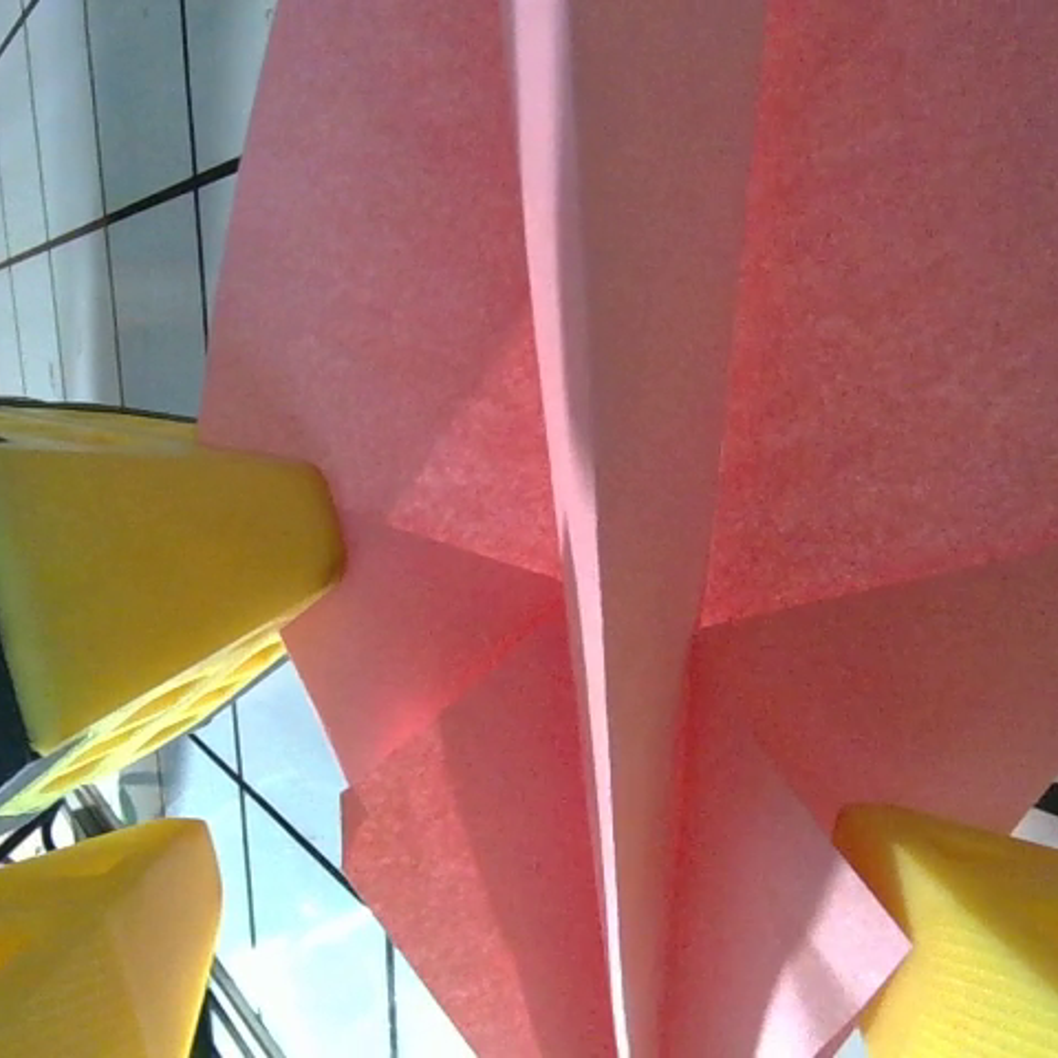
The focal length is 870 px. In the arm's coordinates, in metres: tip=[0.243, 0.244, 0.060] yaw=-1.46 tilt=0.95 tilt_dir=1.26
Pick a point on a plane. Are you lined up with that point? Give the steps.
Plane: pixel (719, 441)
Going straight down, the gripper lands at: (516, 859)
Gap right in the image ≈ 0.015 m
Gap up in the image ≈ 0.044 m
Image right, in the arm's axes = (cos(yaw), sin(yaw)) = (cos(-1.46), sin(-1.46)) = (0.111, -0.994)
Image up, in the arm's axes = (-sin(yaw), cos(yaw)) = (0.994, 0.111)
Move = gap right × image right + gap up × image up = 0.015 × (0.111, -0.994) + 0.044 × (0.994, 0.111) = (0.045, -0.010) m
Goal = tip + move = (0.243, 0.244) + (0.045, -0.010) = (0.288, 0.234) m
Distance to move = √(0.045² + (-0.010)²) = 0.046 m
Lined up (within 0.02 m)? 0.046 ≥ 0.02, so no
